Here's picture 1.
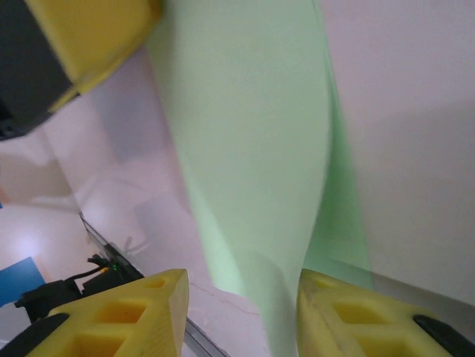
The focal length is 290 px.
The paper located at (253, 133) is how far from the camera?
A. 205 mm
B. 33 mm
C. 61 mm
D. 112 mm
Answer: D
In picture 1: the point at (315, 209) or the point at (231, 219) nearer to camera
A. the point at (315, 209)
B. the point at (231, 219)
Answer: A
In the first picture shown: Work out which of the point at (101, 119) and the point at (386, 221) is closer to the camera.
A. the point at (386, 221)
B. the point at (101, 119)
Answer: A
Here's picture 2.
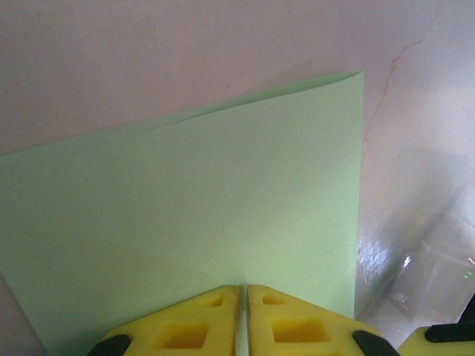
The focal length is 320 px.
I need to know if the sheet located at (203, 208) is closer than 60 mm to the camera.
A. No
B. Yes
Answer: A
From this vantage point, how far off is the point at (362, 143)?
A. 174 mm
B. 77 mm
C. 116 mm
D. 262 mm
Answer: C
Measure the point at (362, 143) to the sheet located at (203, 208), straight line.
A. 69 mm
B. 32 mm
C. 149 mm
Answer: A
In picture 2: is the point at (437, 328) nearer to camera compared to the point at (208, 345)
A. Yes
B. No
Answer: B
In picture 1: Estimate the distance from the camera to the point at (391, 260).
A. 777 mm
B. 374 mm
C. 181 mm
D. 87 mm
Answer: D
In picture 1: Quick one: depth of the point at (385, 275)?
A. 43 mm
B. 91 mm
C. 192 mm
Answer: B
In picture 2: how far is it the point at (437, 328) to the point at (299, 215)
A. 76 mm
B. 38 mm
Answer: A
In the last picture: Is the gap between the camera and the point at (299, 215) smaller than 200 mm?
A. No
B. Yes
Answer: B
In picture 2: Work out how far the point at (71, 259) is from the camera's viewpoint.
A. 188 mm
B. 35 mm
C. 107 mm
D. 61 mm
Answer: D
